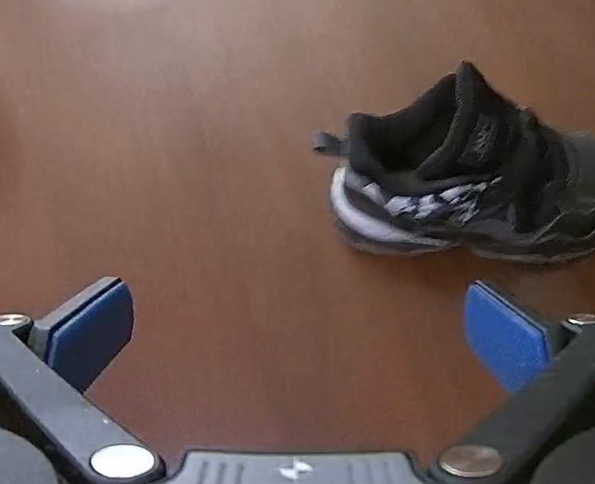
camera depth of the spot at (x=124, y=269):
57.8 cm
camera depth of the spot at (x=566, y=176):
43.5 cm
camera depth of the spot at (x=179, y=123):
63.9 cm
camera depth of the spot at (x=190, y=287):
55.3 cm
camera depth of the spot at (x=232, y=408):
49.6 cm
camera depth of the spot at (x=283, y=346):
50.9 cm
